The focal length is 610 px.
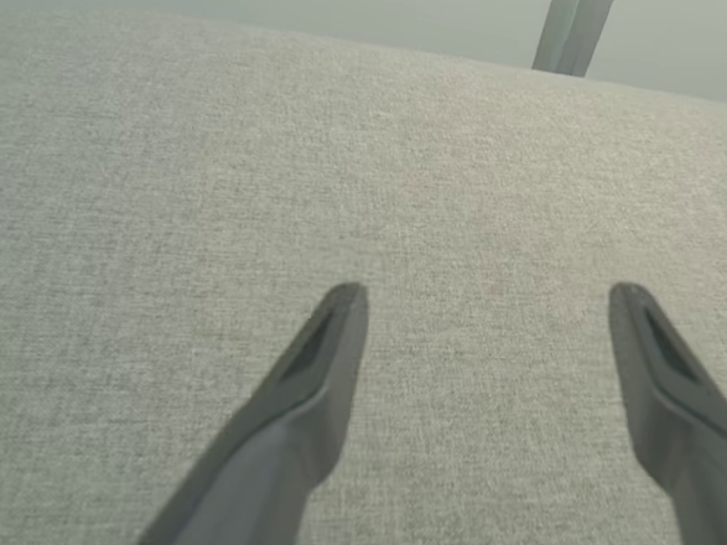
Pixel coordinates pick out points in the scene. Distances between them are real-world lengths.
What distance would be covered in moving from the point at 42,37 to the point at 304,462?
313mm

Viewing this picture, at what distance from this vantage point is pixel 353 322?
0.096m

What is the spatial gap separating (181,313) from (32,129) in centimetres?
11.7

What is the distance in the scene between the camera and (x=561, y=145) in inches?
11.65

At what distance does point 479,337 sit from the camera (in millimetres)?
195

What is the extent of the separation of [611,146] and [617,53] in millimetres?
464

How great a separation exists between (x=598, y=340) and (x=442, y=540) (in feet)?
0.296

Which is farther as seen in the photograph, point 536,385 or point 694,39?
point 694,39

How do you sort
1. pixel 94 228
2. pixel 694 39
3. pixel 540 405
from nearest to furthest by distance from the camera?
pixel 540 405 < pixel 94 228 < pixel 694 39

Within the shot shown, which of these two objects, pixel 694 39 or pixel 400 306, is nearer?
pixel 400 306

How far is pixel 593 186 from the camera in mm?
269

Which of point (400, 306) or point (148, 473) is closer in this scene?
point (148, 473)

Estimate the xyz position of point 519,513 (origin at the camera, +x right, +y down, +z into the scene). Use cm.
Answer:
(4.2, 6.5, 15.6)

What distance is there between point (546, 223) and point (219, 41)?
0.700 feet

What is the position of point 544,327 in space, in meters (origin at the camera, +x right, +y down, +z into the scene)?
(0.062, 0.019, 0.201)

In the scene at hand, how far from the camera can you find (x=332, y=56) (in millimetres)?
349

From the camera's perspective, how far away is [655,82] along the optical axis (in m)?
0.708

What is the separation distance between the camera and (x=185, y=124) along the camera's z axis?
26.8cm

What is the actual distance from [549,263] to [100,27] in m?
0.265

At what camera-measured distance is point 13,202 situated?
22.1cm

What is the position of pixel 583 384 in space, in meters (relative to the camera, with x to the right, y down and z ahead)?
(0.071, 0.036, 0.185)

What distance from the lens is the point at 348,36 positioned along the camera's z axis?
664 mm

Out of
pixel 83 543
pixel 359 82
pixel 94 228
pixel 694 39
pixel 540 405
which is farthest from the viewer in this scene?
pixel 694 39
